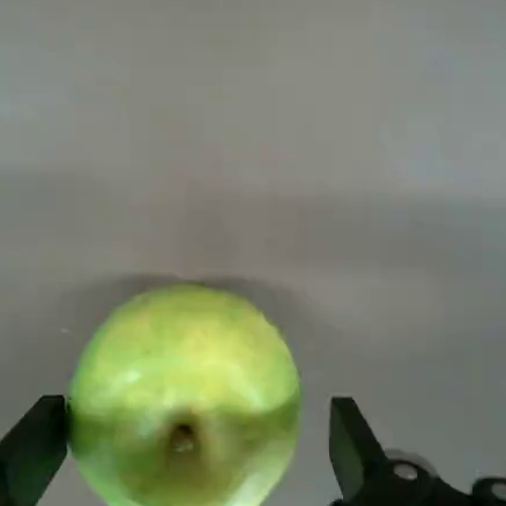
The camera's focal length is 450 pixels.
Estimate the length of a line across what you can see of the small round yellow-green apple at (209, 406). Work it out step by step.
Real size ≈ 7.3 cm
Edges: (69, 406), (299, 406)
Apparent size = 299 - 69 = 230 px
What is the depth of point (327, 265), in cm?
18.7
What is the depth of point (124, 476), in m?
0.130
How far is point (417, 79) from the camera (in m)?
0.173
